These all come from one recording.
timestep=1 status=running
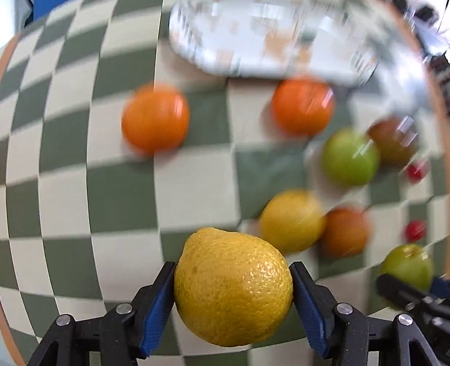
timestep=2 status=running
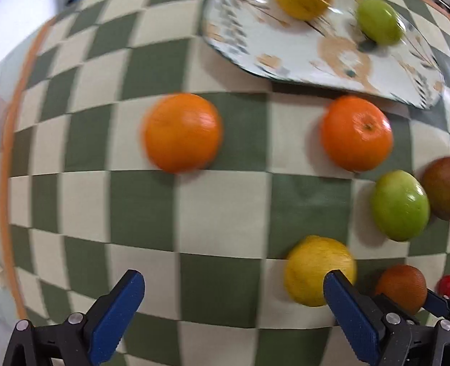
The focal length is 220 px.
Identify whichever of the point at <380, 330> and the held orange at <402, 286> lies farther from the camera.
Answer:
The held orange at <402, 286>
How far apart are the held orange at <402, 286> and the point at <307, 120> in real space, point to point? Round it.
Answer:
~17 cm
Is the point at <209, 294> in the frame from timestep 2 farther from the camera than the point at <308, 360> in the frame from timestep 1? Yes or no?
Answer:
No
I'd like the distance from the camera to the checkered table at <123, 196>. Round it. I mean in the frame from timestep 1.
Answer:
~22 cm
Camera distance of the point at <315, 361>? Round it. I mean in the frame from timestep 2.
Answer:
~17 cm
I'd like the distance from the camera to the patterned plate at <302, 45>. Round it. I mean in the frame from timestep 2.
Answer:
~18 cm
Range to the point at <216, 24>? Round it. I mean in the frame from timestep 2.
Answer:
~18 cm
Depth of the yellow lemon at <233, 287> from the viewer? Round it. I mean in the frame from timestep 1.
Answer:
~8 cm
